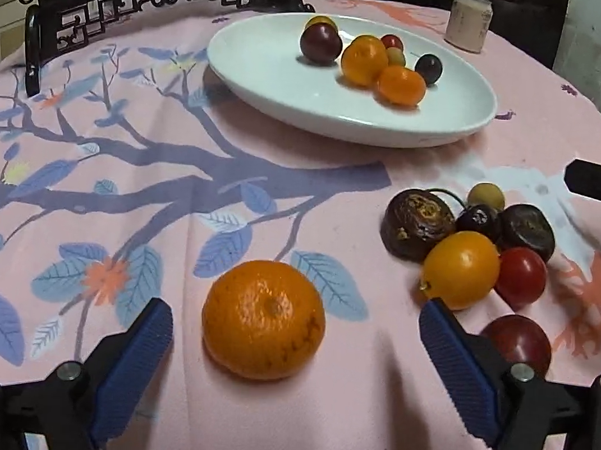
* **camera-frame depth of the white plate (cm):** 31
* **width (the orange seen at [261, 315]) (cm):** 4
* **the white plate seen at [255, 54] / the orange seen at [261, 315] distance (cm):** 27
